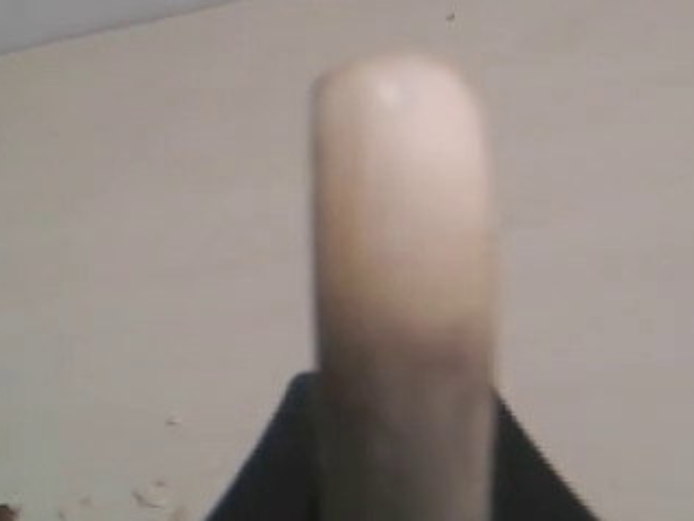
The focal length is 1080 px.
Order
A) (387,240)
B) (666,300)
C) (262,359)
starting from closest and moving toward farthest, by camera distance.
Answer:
1. (387,240)
2. (666,300)
3. (262,359)

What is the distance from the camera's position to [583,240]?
348mm

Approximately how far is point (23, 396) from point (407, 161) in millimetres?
350

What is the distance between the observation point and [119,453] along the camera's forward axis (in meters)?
0.355

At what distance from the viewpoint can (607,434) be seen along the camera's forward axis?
29.3cm

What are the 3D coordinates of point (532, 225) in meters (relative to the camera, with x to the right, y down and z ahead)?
(0.062, -0.012, 0.361)

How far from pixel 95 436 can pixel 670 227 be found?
19.7 centimetres

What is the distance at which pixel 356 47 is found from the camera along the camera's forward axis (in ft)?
1.599

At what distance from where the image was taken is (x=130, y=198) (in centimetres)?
46.2

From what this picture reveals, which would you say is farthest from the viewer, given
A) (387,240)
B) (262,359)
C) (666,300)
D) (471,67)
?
(471,67)

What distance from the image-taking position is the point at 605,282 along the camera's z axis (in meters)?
0.331

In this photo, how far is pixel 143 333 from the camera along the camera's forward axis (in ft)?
1.294

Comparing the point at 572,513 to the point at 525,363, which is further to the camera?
the point at 525,363

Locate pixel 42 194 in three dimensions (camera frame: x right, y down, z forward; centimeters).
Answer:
(-13.6, -3.0, 48.8)

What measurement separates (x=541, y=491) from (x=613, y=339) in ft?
0.751

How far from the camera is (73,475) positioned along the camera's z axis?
355 mm

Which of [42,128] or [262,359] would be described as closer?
[262,359]

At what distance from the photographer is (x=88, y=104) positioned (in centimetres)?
53.6

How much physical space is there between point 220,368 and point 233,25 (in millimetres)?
237

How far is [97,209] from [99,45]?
15.3 centimetres

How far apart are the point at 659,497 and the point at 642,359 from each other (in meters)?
0.045

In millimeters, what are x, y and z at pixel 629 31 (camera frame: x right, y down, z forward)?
(112, -91, 422)
